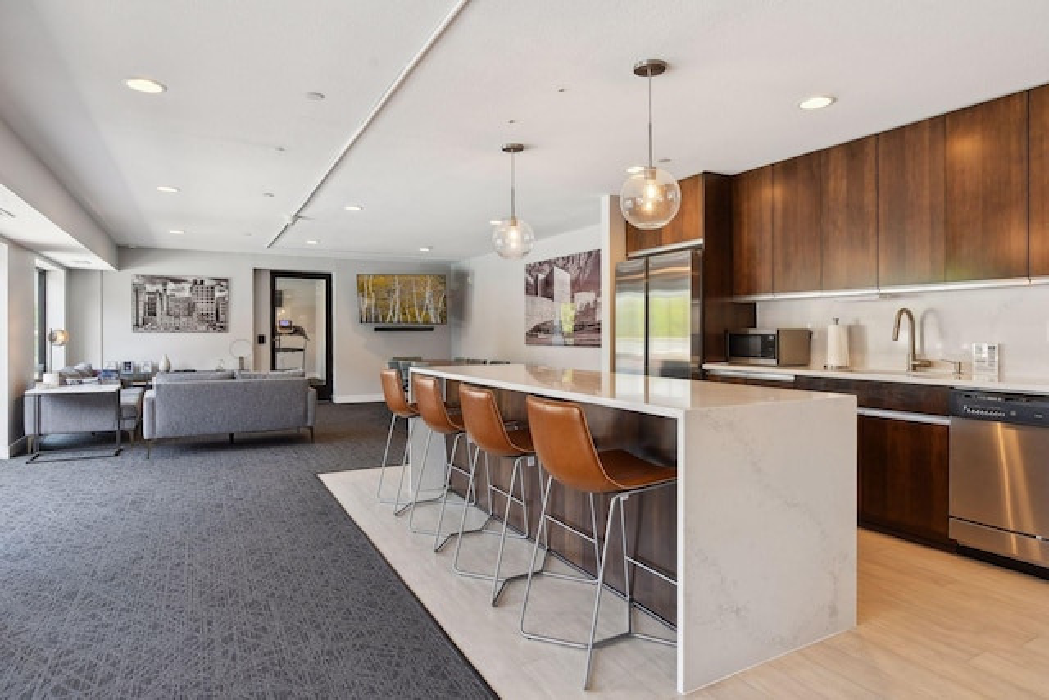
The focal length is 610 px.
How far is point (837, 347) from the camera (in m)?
4.332
